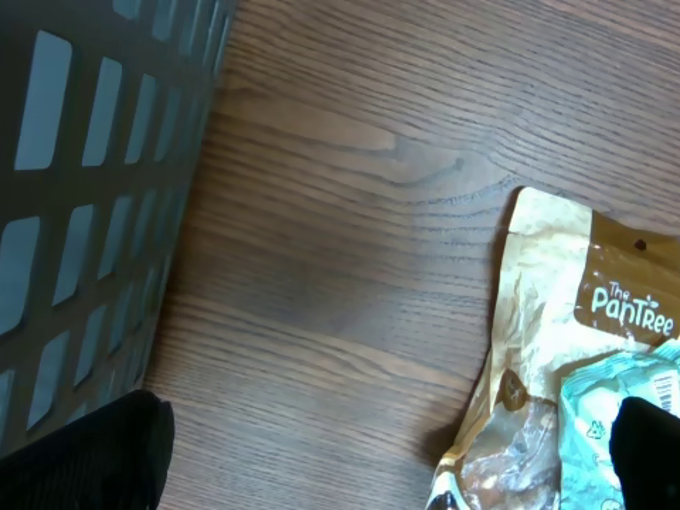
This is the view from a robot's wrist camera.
1. How far off is pixel (587, 82) from whoever took this picture?
Options: 0.239 m | 0.412 m | 0.710 m
0.239 m
2. From this vantage point, how far off is pixel (502, 207)?
Options: 0.415 m | 0.255 m
0.255 m
3. How far does pixel (298, 29) lie from the point of view of this shot?
Options: 0.505 m | 0.244 m
0.244 m
4. Along the viewing direction, how far away is pixel (438, 163)?
Options: 1.148 m | 0.253 m | 0.539 m
0.253 m
5. Say the depth of pixel (301, 238).
Options: 1.312 m | 0.452 m | 0.265 m | 0.770 m
0.265 m
6. What is the distance between the camera and pixel (337, 20)?
Options: 0.155 m | 0.378 m | 0.242 m
0.242 m
